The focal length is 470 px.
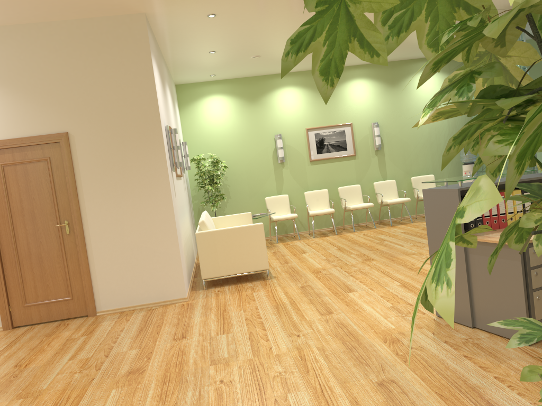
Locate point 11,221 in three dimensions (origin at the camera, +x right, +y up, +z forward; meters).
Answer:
(-2.90, -0.21, 5.26)

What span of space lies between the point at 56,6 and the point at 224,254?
3330mm

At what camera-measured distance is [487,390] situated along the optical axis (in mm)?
2647

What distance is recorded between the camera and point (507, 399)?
2527mm

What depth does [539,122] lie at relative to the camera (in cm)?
23

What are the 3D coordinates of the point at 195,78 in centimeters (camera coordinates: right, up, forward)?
(-146, 240, 903)

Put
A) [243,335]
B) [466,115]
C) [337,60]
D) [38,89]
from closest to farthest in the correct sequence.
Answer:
[337,60]
[243,335]
[38,89]
[466,115]

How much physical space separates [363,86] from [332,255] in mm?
4307

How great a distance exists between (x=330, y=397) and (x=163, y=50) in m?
5.66

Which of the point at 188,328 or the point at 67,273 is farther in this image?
the point at 67,273

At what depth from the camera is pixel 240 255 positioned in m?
6.00

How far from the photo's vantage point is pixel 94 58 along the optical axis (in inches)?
207

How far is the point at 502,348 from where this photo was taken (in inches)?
124

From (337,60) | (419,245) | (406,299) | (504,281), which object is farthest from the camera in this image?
(419,245)

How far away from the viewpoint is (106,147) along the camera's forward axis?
533 centimetres

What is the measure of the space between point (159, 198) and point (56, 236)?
122 centimetres

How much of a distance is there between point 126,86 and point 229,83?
4.40 metres

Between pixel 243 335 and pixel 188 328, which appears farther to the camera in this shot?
pixel 188 328

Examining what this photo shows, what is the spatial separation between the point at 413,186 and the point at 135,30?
6589 millimetres

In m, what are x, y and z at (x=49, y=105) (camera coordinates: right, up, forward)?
(-2.47, 1.08, 5.24)

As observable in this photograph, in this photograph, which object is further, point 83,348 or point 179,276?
point 179,276

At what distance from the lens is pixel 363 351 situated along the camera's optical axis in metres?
3.41

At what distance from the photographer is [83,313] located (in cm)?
541
